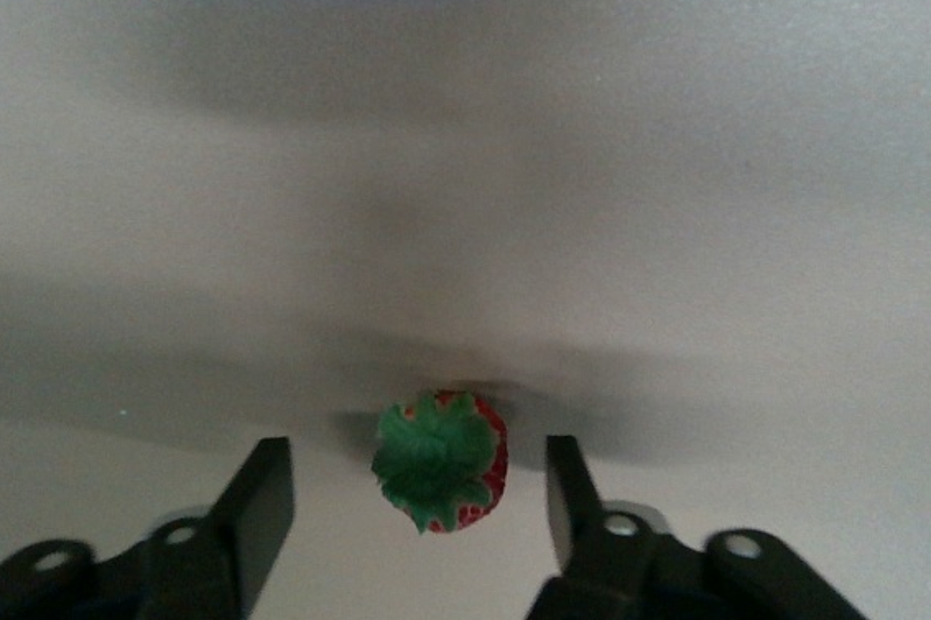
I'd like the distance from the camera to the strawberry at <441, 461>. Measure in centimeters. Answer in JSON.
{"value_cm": 14.6}
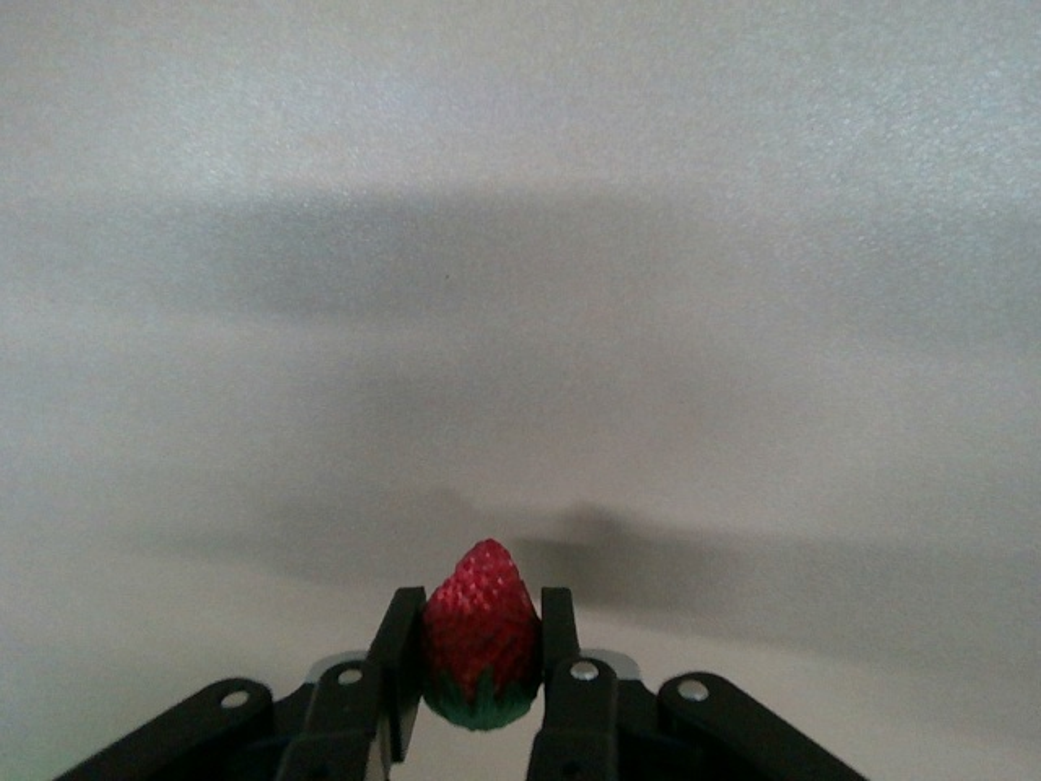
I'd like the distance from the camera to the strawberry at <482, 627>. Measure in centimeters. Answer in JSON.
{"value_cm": 13.7}
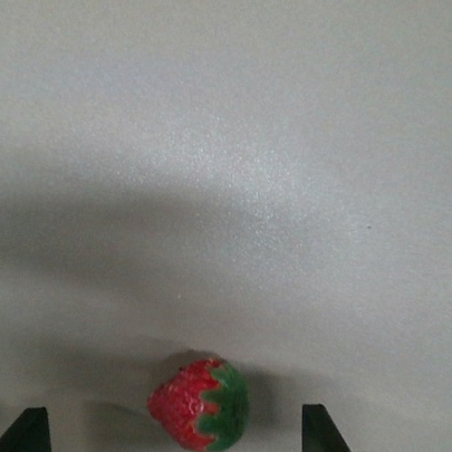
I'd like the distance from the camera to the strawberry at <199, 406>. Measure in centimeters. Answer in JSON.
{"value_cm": 14.9}
